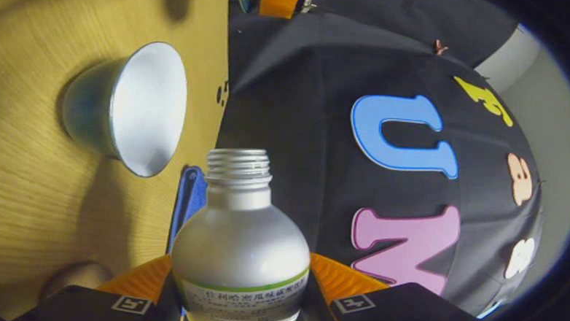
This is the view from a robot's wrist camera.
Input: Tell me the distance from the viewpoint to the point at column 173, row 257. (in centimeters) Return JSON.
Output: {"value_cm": 8.5}
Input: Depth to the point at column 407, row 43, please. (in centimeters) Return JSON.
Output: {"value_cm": 49.8}
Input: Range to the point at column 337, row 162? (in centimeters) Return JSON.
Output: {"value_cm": 55.6}
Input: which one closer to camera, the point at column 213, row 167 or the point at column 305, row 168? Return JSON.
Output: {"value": "point at column 213, row 167"}
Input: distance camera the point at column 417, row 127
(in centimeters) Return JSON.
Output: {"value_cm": 54.2}
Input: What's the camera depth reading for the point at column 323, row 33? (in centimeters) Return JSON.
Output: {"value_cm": 53.3}
